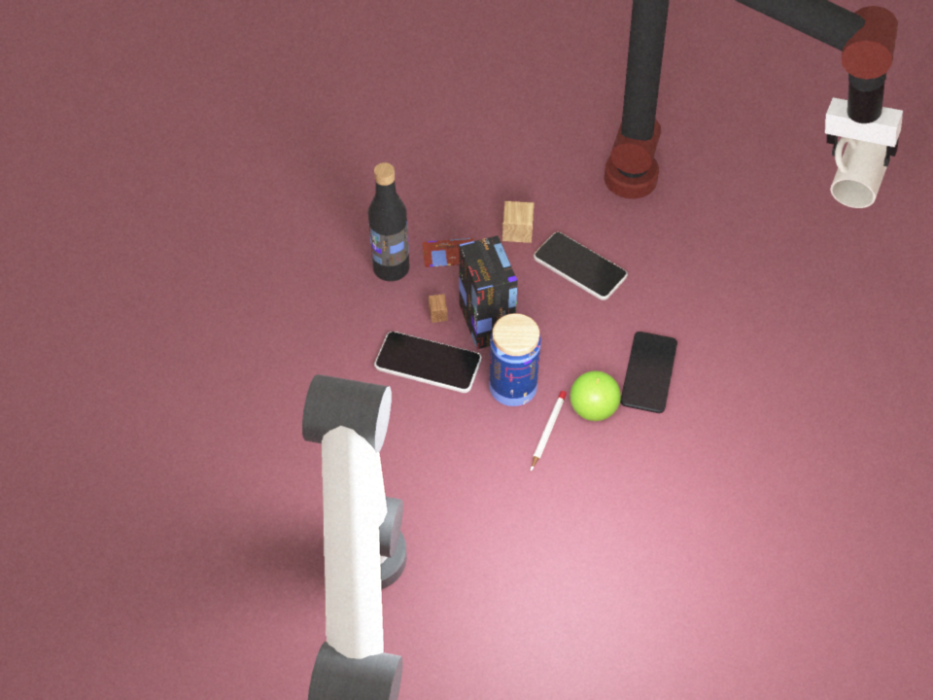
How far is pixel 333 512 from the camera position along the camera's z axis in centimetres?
146.7

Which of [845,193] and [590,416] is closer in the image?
[590,416]

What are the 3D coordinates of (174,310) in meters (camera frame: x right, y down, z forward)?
(-0.467, -0.063, 2.124)

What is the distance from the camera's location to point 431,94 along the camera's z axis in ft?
7.89

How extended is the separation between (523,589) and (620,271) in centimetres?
58.3

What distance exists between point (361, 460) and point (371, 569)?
123 millimetres

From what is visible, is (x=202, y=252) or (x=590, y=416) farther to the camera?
(x=202, y=252)

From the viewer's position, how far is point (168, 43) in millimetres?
2483

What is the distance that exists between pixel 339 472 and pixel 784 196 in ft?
3.65

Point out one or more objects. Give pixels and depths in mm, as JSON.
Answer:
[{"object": "block", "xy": [437, 308], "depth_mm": 2086}, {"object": "mug", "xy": [858, 172], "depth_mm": 2076}]

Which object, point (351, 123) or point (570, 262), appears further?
point (351, 123)

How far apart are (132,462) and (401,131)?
0.78 metres

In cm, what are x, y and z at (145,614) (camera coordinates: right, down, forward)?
(-44.1, 36.3, 182.3)

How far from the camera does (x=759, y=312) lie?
2123 mm

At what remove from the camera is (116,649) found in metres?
1.79

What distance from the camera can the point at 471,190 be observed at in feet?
7.46

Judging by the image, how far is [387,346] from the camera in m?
2.07

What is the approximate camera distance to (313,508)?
6.292 feet
